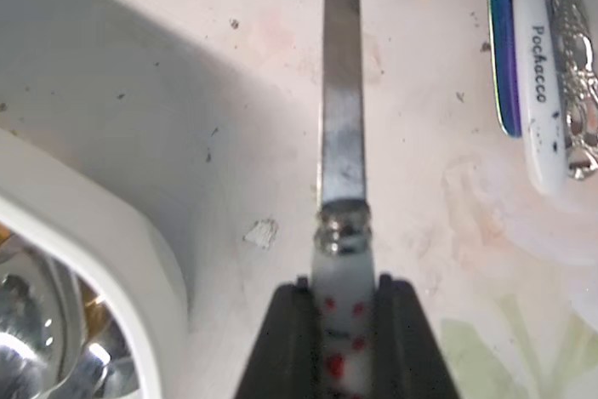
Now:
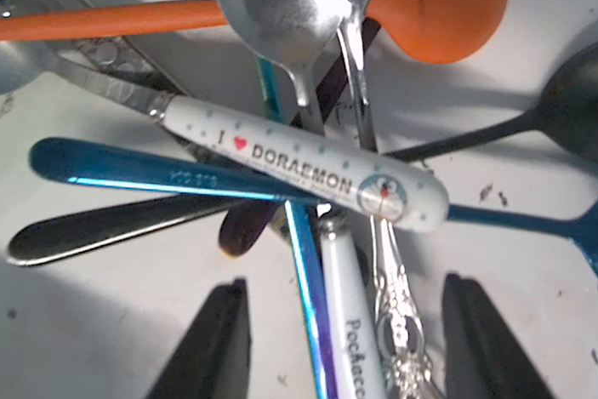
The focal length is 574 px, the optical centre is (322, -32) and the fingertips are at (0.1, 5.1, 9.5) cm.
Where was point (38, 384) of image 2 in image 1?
[254, 84]
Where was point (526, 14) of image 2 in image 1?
out of view
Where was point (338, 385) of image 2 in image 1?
[519, 86]
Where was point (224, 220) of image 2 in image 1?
out of view
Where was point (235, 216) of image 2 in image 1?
out of view
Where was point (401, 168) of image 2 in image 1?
out of view
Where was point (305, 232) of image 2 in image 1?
out of view
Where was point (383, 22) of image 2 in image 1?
out of view
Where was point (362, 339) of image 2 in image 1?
[545, 43]
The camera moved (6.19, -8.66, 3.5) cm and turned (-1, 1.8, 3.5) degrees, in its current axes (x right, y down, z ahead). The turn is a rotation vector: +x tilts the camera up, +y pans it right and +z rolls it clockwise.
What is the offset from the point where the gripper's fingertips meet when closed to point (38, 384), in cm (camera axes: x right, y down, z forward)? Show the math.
In image 1: (254, 84)
Lens distortion: small
With the camera's turn undone = (254, 84) rotated by (1, -1.8, -3.5) degrees = (243, 79)
Parallax in y = 79 - 384 = -305 px
Pixels from centre = 79 - (-32) = 111 px
Depth = (focal length · move down - pixels from centre · move ahead) / parallax = (574 · (-8.66) - 111 · 3.5) / (-305) = (-4970.84 - 388.5) / (-305) = -5359.34 / (-305) = 17.6 cm
Right of the camera ≈ -8.7 cm
Down from the camera ≈ 11.9 cm
From the fingertips = (right, down, depth) - fingertips = (-8.7, 11.9, 17.6) - (0.1, 5.1, 9.5) = (-8.8, 6.8, 8.1) cm
Between the fingers? no
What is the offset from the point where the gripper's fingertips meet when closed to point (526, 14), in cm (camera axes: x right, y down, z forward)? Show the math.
In image 1: out of view, so can't triangulate
Estimated depth ≈ 19.2 cm
Right of the camera = (x - centre x) · depth / focal length = (526 - 322) · 19.2 / 574 = 6.8 cm
Down from the camera = (y - centre y) · depth / focal length = (14 - (-32)) · 19.2 / 574 = 1.5 cm
From the fingertips = (right, down, depth) - fingertips = (6.8, 1.5, 19.2) - (0.1, 5.1, 9.5) = (6.7, -3.6, 9.7) cm
Between the fingers? no
